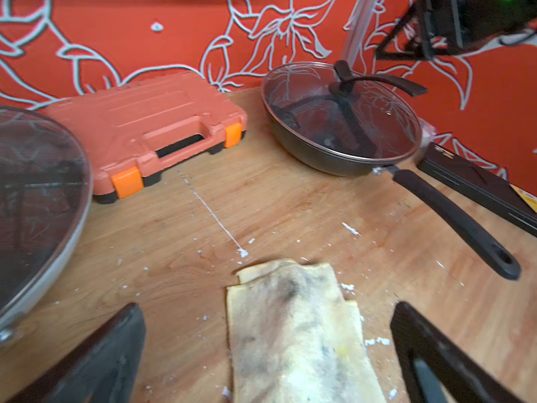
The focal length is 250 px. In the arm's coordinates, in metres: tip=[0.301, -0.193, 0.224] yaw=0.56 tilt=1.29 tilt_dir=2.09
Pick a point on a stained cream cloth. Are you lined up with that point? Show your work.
Stained cream cloth: pixel (295, 328)
Where the gripper would land if lowered vertically: (234, 400)
Error right in the picture ≈ 0.056 m
Error up in the picture ≈ 0.050 m
Picture right, in the arm's axes = (cos(yaw), sin(yaw)) = (cos(0.56), sin(0.56)) = (0.847, 0.531)
Picture up, in the arm's axes = (-sin(yaw), cos(yaw)) = (-0.531, 0.847)
Move = error right * picture right + error up * picture up = 0.056 * (0.847, 0.531) + 0.050 * (-0.531, 0.847) = (0.021, 0.072) m
New position = tip + move = (0.301, -0.193) + (0.021, 0.072) = (0.322, -0.121) m
Distance to move = sqrt(0.021^2 + 0.072^2) = 0.075 m
Lined up (within 0.02 m)? 0.075 >= 0.02, so no
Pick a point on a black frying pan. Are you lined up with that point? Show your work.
Black frying pan: pixel (311, 154)
Where the gripper would land if lowered vertically: (234, 400)
Error right in the picture ≈ 0.095 m
Error up in the picture ≈ 0.280 m
Picture right, in the arm's axes = (cos(yaw), sin(yaw)) = (cos(0.56), sin(0.56)) = (0.847, 0.531)
Picture up, in the arm's axes = (-sin(yaw), cos(yaw)) = (-0.531, 0.847)
Move = error right * picture right + error up * picture up = 0.095 * (0.847, 0.531) + 0.280 * (-0.531, 0.847) = (-0.068, 0.288) m
New position = tip + move = (0.301, -0.193) + (-0.068, 0.288) = (0.233, 0.095) m
Distance to move = sqrt((-0.068)^2 + 0.288^2) = 0.296 m
Lined up (within 0.02 m)? 0.296 >= 0.02, so no
